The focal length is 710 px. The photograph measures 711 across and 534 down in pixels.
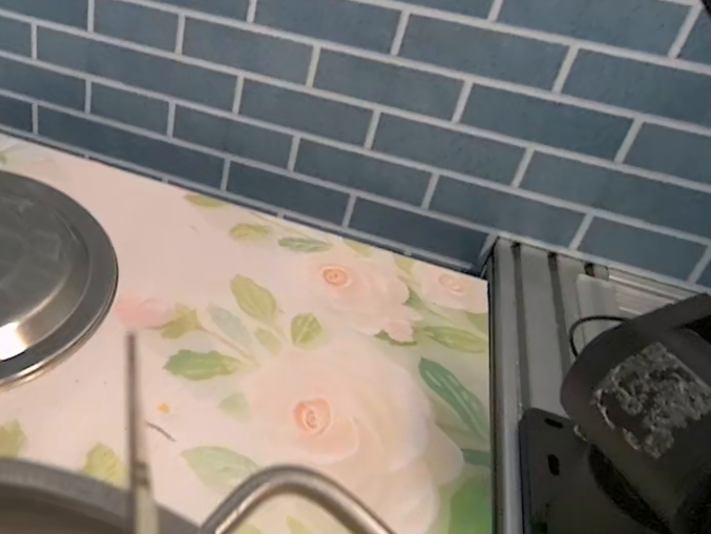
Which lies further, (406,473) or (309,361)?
(309,361)

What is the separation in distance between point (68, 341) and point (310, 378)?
161mm

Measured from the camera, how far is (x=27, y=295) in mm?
436

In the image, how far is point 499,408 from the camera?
51.1 centimetres

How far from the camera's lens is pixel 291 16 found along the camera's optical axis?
1.935ft

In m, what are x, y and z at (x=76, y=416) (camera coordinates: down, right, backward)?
(0.084, -0.165, -0.394)

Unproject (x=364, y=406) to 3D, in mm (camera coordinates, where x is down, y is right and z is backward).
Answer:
(84, 0, -479)

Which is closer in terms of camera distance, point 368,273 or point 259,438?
point 259,438

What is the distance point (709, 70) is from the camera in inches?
23.65

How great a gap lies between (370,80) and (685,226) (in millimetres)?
271

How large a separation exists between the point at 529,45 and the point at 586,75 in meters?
0.05

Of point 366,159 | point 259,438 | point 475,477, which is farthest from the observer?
point 366,159

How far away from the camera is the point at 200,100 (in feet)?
2.08

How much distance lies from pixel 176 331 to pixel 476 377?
0.680 feet

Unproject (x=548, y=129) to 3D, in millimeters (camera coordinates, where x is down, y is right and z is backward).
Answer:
(-103, 142, -629)

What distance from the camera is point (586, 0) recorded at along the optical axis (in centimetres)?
57.6

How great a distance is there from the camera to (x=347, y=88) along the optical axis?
621 mm

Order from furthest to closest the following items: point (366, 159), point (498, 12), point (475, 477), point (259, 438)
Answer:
point (366, 159) > point (498, 12) > point (475, 477) > point (259, 438)

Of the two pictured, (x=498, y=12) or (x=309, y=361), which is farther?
(x=498, y=12)

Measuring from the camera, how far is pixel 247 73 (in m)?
0.62

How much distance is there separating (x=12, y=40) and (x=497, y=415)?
520 mm

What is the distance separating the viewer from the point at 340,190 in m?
0.67

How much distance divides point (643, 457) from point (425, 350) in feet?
0.68
